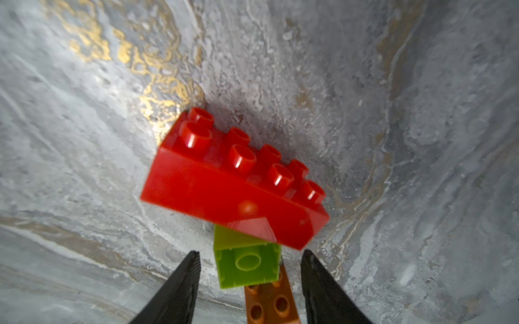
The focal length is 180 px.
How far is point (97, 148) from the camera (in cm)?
7.5
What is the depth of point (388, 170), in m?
0.10
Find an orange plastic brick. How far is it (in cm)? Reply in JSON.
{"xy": [269, 298], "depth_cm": 11.3}
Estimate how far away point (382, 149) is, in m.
0.10
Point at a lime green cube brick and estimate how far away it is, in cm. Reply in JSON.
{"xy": [247, 257], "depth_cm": 9.2}
